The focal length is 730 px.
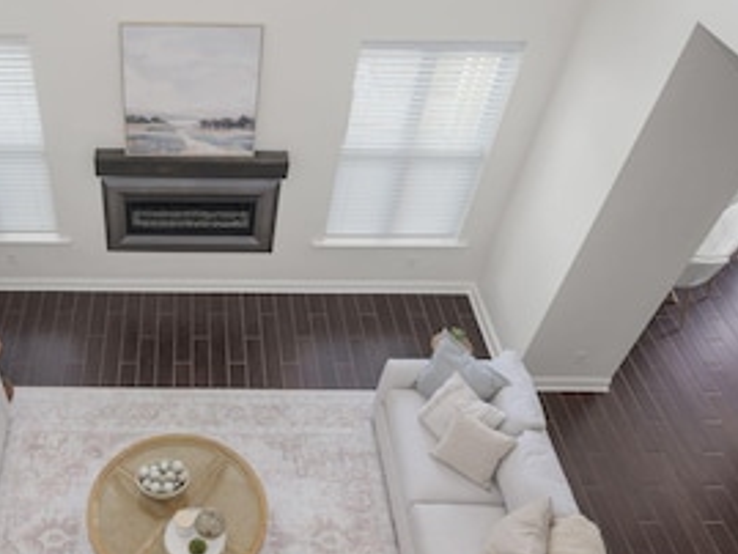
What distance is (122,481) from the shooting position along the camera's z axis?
4.30m

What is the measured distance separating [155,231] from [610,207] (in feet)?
10.9

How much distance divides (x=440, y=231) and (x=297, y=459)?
2489mm

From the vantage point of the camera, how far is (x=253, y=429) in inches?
209

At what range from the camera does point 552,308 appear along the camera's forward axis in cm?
569

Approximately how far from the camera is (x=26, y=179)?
5.50 meters

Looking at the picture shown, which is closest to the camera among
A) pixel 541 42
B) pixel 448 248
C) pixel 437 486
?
pixel 437 486

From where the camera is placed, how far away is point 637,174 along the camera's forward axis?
4.97 m

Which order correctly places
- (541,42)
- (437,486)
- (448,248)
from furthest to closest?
1. (448,248)
2. (541,42)
3. (437,486)

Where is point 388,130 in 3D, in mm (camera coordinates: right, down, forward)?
(70, -1105, 5930)

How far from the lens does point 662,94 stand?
15.2ft

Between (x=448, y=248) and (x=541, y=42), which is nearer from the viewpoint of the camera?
(x=541, y=42)

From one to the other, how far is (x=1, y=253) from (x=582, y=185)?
447 centimetres

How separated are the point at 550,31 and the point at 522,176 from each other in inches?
44.8

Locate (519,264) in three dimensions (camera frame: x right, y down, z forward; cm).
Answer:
(108, -7, 622)

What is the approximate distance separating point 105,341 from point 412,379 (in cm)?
248

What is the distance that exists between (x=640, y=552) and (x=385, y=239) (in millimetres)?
2988

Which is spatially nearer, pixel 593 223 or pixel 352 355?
pixel 593 223

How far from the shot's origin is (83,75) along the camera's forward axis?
4999 millimetres

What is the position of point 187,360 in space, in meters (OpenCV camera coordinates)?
(-1.49, 0.68, 5.72)

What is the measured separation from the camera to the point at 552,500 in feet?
14.4

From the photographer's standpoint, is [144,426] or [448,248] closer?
[144,426]

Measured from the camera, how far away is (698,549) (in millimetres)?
5307
